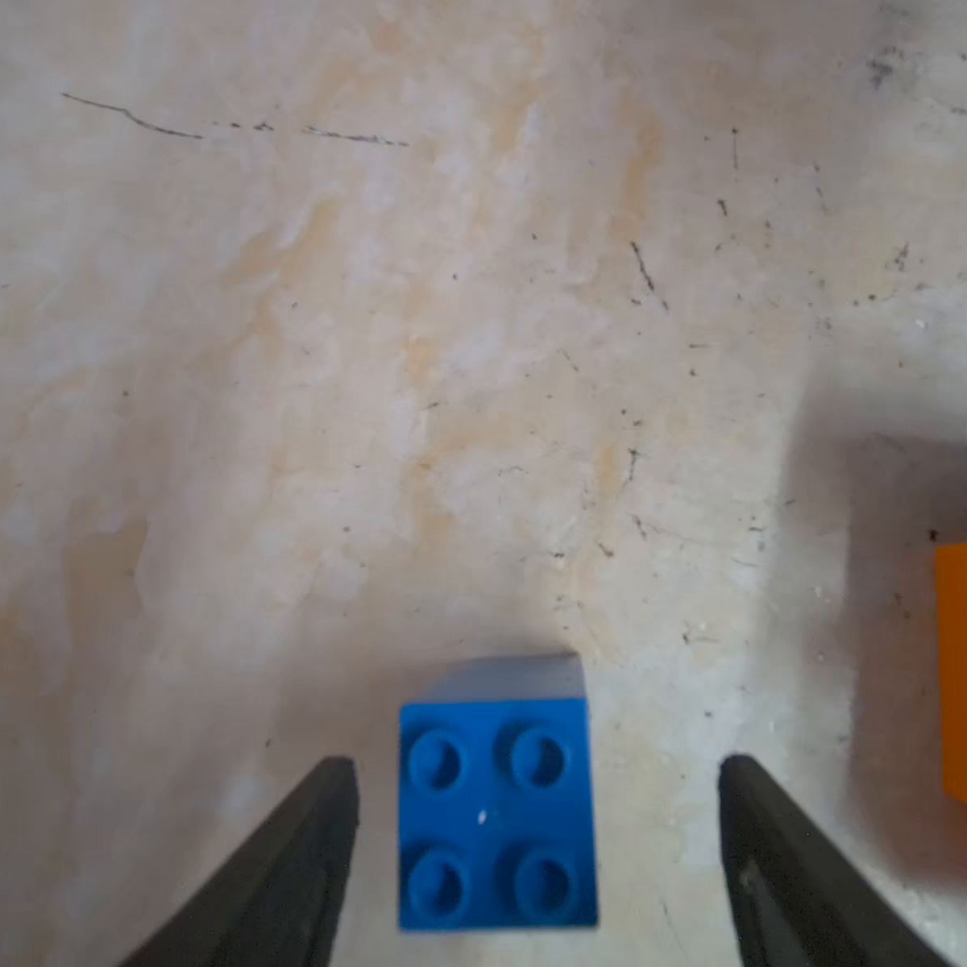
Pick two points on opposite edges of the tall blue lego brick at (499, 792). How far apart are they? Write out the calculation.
True span ≈ 3.0 cm
Edges: (398, 795), (591, 791)
Span in pixels = √((591 - 398)² + (795 - 791)²) = 193 px
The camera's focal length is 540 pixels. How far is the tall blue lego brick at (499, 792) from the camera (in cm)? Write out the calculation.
Depth = focal length · true span / span in pixels = 540 · 3.0 / 193 = 8.4 cm
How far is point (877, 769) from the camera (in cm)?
15.0
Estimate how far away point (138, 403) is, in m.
0.187
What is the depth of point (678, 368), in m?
0.176
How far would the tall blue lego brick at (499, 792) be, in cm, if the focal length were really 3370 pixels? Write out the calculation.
Depth = focal length · true span / span in pixels = 3370 · 3.0 / 193 = 52.4 cm
